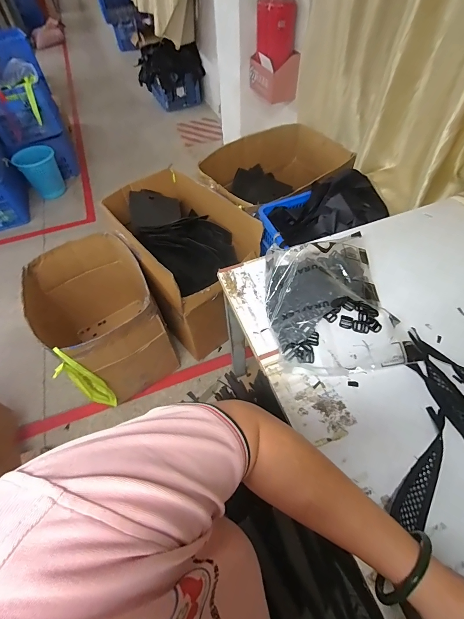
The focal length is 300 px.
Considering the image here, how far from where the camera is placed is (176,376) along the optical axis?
1.35 metres

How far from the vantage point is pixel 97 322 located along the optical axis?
152.9cm

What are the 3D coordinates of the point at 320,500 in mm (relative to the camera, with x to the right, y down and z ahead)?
(89, 191, 300)

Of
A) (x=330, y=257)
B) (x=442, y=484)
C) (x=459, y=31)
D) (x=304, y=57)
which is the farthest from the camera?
(x=304, y=57)

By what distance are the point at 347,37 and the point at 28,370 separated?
193.1 cm

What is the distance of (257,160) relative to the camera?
5.112 feet

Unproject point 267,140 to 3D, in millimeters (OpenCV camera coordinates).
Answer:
(181, -856, 1513)

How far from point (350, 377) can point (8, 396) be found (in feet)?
4.74

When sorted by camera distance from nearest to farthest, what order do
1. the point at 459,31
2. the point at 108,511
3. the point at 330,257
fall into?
the point at 108,511
the point at 330,257
the point at 459,31

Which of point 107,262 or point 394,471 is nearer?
point 394,471

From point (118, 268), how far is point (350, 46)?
1308 mm

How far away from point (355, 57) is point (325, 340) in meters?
1.15

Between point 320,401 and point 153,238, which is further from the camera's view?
point 153,238

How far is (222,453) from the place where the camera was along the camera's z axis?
0.881 ft

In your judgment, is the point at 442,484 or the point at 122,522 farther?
the point at 442,484

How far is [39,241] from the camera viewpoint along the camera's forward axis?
6.300 ft

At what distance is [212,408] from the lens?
31.0 cm

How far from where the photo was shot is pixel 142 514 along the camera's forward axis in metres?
0.18

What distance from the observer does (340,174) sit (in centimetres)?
118.0

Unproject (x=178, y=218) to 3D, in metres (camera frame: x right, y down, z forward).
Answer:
(-0.241, -0.408, 1.333)

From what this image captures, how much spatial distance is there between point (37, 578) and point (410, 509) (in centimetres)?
49.5

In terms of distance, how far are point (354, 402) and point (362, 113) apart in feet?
3.81

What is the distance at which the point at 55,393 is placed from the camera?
1.37 m
